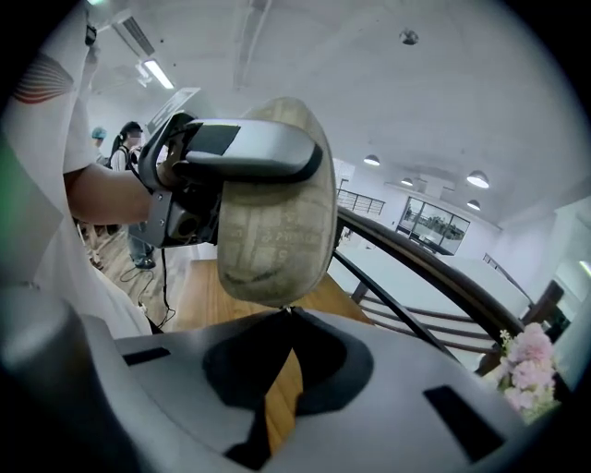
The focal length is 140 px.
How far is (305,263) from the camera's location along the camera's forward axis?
0.305 feet

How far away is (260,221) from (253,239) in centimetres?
1.3

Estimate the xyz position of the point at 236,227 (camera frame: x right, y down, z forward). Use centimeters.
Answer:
(-4.0, -0.8, 9.4)

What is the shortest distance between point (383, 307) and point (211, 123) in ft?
7.592

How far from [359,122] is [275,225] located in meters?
4.837

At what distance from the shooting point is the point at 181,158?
0.097m

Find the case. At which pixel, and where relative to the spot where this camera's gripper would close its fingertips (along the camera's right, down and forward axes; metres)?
(277,222), offset (-0.004, -0.064, -0.018)

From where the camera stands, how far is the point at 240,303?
1.355 ft

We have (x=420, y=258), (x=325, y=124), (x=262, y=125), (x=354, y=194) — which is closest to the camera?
(x=262, y=125)

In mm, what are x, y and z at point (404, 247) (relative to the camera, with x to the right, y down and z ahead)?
(364, 25, 392)

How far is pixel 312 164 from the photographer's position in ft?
0.244

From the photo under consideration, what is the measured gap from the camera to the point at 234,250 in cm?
9.4

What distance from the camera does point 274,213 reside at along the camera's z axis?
8.9 cm

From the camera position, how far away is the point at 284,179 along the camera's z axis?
0.082 m

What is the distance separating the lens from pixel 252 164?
7.4 cm

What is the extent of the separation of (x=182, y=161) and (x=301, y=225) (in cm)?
11.9

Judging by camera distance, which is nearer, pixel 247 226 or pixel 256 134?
pixel 256 134

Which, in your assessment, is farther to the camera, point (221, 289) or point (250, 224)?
point (221, 289)
